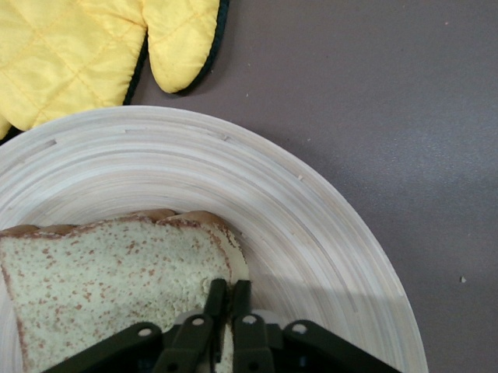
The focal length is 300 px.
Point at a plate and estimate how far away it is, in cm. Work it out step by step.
Pixel: (94, 165)
Edges: (13, 140), (396, 275)
Apparent size = √((396 - 13)² + (275 - 140)²) = 406 px
True size ≈ 21.2 cm
Distance from the camera = focal length · true size / apparent size = 300 · 21.2 / 406 = 15.7 cm
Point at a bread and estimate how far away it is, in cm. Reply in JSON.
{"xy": [85, 281], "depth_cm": 15.0}
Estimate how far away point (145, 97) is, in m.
0.206
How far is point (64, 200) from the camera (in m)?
0.181
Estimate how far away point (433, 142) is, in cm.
17.6
